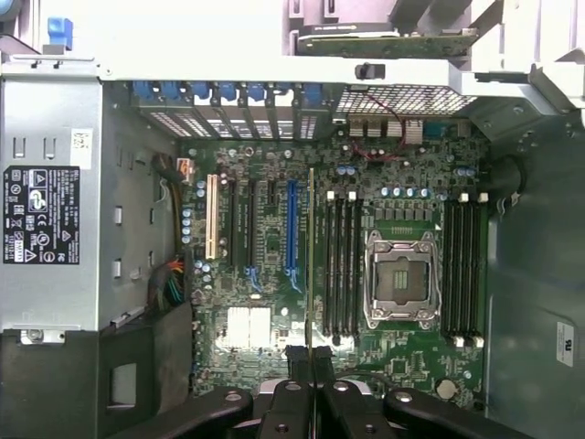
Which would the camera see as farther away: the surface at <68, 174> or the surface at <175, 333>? surface at <175, 333>
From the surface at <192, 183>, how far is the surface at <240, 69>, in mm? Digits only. 176
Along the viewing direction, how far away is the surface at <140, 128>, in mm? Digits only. 292
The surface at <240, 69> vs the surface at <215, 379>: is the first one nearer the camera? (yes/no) Yes
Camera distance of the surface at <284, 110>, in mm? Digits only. 280
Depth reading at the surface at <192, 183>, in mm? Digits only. 380
